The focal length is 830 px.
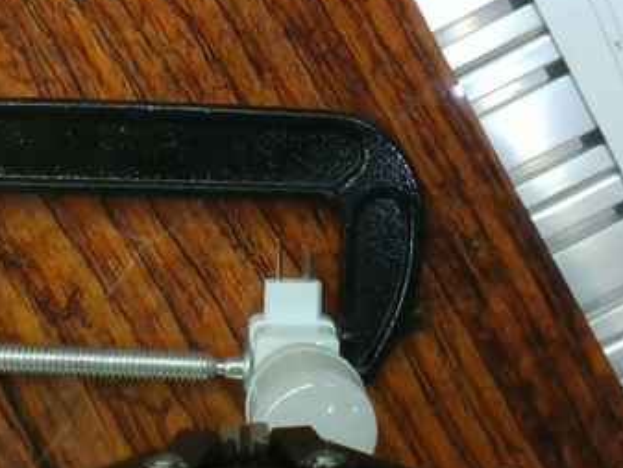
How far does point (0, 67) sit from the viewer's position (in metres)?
0.39

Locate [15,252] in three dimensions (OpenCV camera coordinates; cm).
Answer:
(-14.5, 0.9, 40.2)

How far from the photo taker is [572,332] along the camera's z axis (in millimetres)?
435

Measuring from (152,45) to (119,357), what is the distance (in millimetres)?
151

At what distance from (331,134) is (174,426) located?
0.17 m

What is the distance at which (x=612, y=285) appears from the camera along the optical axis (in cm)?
43.6

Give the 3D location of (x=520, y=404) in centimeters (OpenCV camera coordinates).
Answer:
(10.6, 8.6, 43.7)

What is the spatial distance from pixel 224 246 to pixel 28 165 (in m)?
0.10

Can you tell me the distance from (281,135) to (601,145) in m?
0.16

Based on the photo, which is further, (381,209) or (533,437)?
(533,437)

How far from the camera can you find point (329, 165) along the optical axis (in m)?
0.41

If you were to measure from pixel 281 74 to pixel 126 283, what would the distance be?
128 millimetres

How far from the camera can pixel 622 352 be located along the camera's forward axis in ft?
1.45

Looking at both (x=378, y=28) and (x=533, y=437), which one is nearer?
(x=378, y=28)

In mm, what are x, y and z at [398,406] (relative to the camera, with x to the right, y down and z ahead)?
(44, 87, 431)

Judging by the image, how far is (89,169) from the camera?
393mm

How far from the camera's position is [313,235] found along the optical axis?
1.367 feet

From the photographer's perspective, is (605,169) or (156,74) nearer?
(156,74)

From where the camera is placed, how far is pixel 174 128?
0.40 metres

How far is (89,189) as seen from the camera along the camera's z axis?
0.39 metres

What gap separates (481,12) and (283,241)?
0.490 ft
